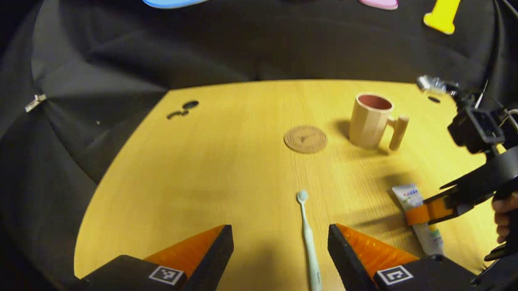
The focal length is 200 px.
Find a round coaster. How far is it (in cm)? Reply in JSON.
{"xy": [304, 138], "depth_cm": 42.6}
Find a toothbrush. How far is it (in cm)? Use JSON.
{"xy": [315, 283], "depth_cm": 18.6}
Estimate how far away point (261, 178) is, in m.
0.341
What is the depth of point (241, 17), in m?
0.444
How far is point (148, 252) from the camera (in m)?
0.207
